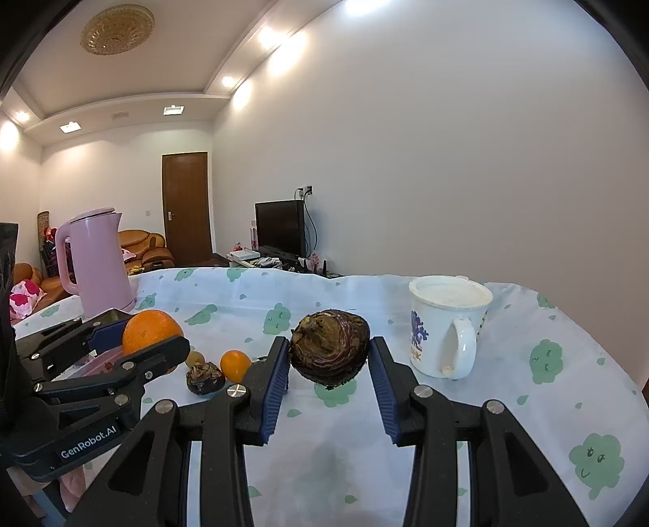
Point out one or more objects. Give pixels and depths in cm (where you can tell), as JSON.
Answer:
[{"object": "white mug", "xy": [446, 324], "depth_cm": 22.2}, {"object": "yellowish fruit", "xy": [196, 358], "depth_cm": 26.0}, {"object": "pink kettle", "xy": [99, 264]}, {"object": "table", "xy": [527, 405]}]

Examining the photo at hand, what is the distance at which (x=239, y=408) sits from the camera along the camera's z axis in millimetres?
70

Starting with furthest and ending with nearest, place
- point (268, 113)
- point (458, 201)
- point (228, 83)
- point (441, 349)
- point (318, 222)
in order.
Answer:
point (228, 83)
point (268, 113)
point (318, 222)
point (458, 201)
point (441, 349)

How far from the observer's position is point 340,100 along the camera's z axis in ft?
4.643

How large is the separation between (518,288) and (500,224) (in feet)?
2.488

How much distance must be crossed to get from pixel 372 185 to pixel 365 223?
0.802ft

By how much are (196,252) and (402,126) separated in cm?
406.9

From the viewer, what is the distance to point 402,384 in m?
0.081

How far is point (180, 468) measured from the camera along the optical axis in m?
0.048

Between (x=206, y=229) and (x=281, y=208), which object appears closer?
(x=281, y=208)

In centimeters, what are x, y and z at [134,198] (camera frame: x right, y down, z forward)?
(-326.9, -136.9, 310.1)

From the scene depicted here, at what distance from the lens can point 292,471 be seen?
0.146m

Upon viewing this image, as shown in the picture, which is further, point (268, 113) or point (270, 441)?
point (268, 113)

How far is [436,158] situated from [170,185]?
422.5 cm

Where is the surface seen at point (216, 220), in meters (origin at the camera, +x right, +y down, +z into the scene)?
(-1.927, -1.021, 3.919)

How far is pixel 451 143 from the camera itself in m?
0.973

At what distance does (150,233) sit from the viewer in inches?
134.89

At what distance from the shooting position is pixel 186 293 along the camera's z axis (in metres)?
0.447
